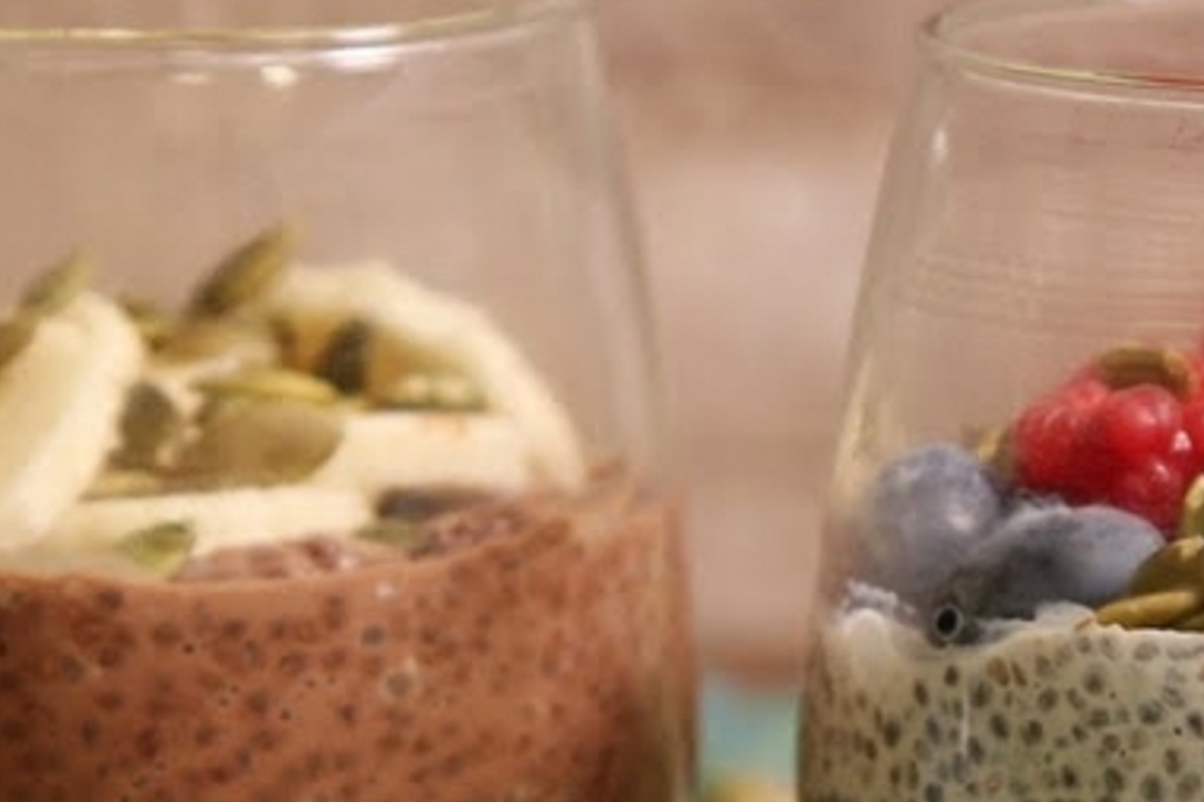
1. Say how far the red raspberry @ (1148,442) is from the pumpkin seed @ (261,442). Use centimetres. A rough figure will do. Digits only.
8
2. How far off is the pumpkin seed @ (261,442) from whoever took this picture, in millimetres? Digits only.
451
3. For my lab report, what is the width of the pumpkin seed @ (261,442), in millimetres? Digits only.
7
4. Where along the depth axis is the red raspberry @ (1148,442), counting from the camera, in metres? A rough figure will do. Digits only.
0.42
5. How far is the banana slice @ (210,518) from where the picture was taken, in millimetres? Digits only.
447
